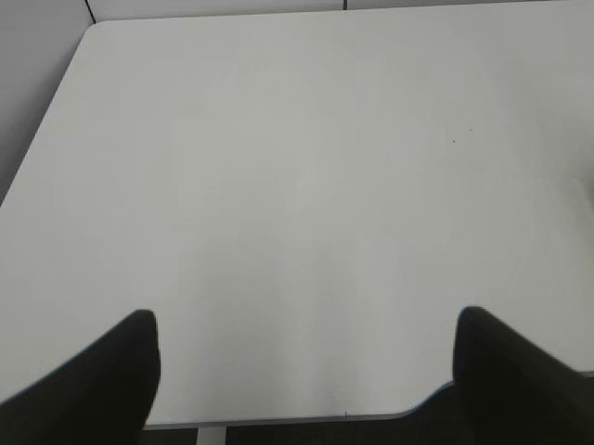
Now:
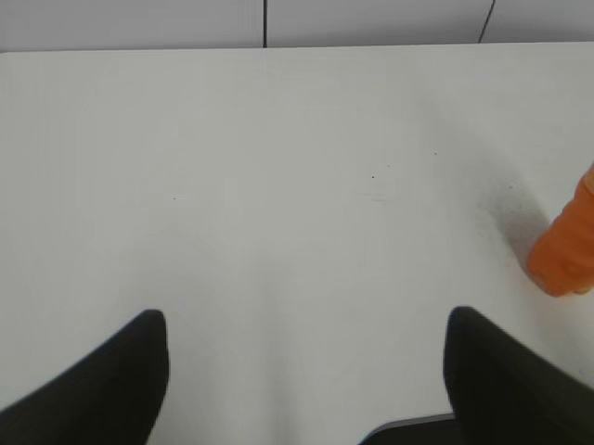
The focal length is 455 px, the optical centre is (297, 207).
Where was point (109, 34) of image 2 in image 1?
[195, 1]
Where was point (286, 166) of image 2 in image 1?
[362, 129]
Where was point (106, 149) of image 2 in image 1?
[193, 113]
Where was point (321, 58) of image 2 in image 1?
[402, 18]
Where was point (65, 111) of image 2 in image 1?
[156, 77]
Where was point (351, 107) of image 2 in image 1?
[432, 68]
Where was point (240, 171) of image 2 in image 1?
[317, 134]
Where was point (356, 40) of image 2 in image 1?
out of view
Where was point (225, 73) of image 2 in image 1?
[303, 36]
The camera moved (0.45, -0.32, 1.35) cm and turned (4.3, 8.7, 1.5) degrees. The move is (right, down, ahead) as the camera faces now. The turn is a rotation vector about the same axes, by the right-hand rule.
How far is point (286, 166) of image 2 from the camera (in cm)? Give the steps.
Match in image 1: (362, 129)
Lens distortion: small
With the camera's turn undone = (362, 129) rotated by (-4.3, -8.7, -1.5) degrees = (291, 164)
Shift in x = 291 - 286 = 5 px, too small to triangulate
Depth by eye: about 45.8 cm
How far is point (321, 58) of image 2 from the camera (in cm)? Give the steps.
Match in image 1: (402, 18)
Lens distortion: small
With the camera's turn undone = (402, 18) rotated by (-4.3, -8.7, -1.5) degrees = (325, 59)
Shift in x = 325 - 321 = 4 px, too small to triangulate
Depth by eye: about 58.9 cm
